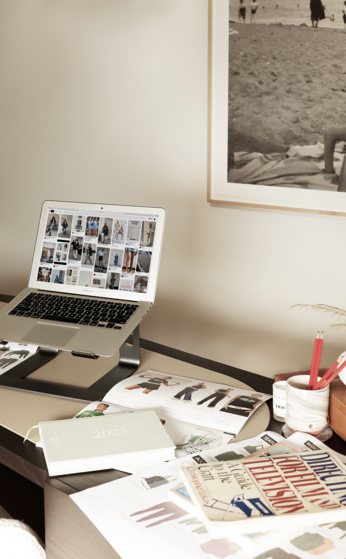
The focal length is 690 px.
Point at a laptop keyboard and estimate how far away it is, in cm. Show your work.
Position in the image: (74, 311)
Opposite edges: (10, 311), (131, 315)
Size in pixels = sqrt((131 - 10)^2 + (315 - 311)^2) = 121 px
True size ≈ 26.0 cm
Depth = focal length * true size / size in pixels = 690 * 26.0 / 121 = 148.3 cm
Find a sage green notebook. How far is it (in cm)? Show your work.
Position in the image: (104, 442)
Opposite edges: (42, 446), (169, 436)
Size in pixels = sqrt((169 - 42)^2 + (446 - 436)^2) = 127 px
True size ≈ 21.2 cm
Depth = focal length * true size / size in pixels = 690 * 21.2 / 127 = 115.2 cm
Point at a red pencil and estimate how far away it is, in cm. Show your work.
Position in the image: (313, 361)
Opposite edges: (309, 389), (318, 330)
Size in pixels = sqrt((318 - 309)^2 + (389 - 330)^2) = 60 px
True size ≈ 10.5 cm
Depth = focal length * true size / size in pixels = 690 * 10.5 / 60 = 120.8 cm
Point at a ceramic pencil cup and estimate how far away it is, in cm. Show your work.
Position in the image: (306, 409)
Opposite edges: (295, 376), (319, 440)
Size in pixels = sqrt((319 - 295)^2 + (440 - 376)^2) = 68 px
True size ≈ 11.7 cm
Depth = focal length * true size / size in pixels = 690 * 11.7 / 68 = 118.7 cm
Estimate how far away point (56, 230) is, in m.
1.55
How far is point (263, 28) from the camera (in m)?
1.95
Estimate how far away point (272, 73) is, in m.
1.97
